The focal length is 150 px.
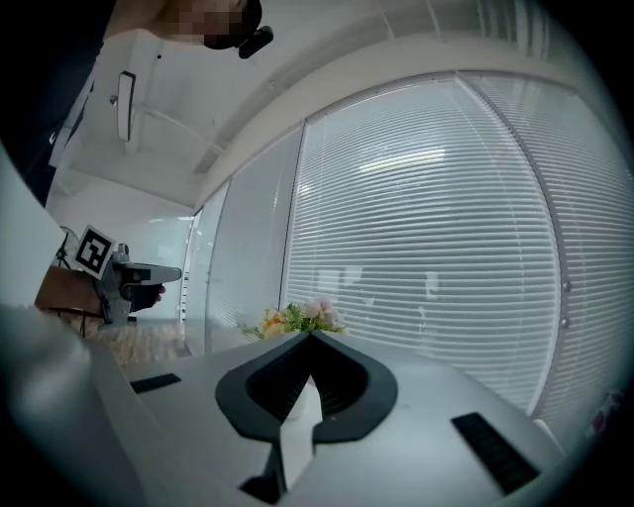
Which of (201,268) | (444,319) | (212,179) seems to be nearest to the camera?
(444,319)

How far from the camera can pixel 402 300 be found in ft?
1.297

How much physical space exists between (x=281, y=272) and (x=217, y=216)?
4.147 ft

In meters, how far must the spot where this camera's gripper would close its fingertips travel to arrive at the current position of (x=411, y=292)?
0.396

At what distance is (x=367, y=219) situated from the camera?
0.503 meters

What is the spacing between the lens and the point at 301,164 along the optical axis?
0.764m

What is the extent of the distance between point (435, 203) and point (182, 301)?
3115 millimetres

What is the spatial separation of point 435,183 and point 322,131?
69.4 cm

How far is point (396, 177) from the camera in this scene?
45.8cm

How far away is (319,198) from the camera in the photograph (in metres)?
0.644

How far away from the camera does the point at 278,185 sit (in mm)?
848

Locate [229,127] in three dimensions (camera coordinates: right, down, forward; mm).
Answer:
(-1266, -1831, 1556)

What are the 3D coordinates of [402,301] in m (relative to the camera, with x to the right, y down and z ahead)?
(0.248, 0.136, 0.395)

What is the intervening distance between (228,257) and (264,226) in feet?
1.561

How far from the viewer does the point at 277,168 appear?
0.894 m

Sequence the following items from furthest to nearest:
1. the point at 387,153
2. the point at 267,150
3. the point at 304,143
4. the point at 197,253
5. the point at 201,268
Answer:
the point at 197,253, the point at 201,268, the point at 267,150, the point at 304,143, the point at 387,153

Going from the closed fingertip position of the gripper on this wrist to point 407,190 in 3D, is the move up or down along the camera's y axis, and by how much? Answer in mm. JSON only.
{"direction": "up", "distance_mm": 268}

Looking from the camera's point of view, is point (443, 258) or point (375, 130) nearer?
point (443, 258)

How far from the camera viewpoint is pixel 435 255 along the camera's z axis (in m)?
0.362

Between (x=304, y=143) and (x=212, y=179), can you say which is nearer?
(x=304, y=143)

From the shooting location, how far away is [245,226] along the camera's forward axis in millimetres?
988

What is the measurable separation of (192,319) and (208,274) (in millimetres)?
836

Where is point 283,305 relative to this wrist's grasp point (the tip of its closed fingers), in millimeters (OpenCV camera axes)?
(-149, 177, 548)

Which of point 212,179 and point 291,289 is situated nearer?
point 291,289

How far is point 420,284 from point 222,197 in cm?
188.2

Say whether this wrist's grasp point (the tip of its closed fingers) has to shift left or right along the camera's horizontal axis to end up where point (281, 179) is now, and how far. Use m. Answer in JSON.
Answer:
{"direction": "left", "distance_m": 0.214}

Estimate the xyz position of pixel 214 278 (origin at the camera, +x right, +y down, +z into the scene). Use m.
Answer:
(-0.928, 0.211, 1.177)
